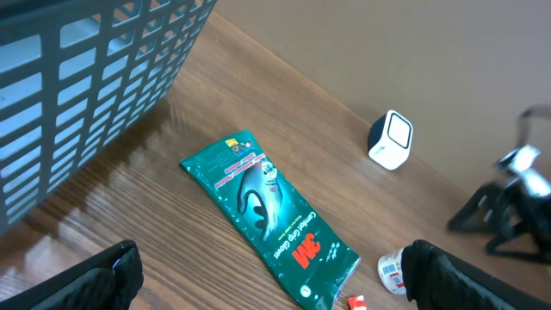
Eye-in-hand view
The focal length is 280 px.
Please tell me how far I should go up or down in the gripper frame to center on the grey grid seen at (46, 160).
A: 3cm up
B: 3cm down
B

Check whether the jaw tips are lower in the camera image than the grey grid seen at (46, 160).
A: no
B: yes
B

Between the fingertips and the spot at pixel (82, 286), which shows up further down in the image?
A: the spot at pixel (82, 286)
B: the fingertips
A

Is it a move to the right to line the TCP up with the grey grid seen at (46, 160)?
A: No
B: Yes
A

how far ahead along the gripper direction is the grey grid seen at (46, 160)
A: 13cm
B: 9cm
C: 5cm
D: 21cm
A

